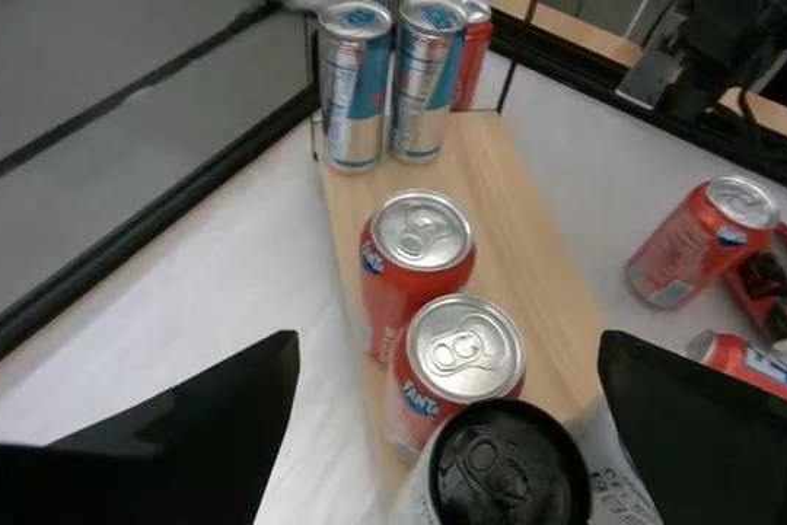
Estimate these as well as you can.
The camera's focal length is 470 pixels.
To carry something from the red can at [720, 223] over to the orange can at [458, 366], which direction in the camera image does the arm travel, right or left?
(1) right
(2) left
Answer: 2
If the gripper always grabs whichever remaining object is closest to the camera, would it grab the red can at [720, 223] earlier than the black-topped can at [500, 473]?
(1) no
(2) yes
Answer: 1
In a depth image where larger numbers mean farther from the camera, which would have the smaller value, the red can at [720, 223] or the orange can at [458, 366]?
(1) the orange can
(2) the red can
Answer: 1
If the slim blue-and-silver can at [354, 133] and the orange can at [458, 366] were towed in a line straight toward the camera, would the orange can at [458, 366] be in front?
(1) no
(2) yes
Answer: 2
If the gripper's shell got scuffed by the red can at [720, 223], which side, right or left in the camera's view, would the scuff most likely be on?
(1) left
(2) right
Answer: 2
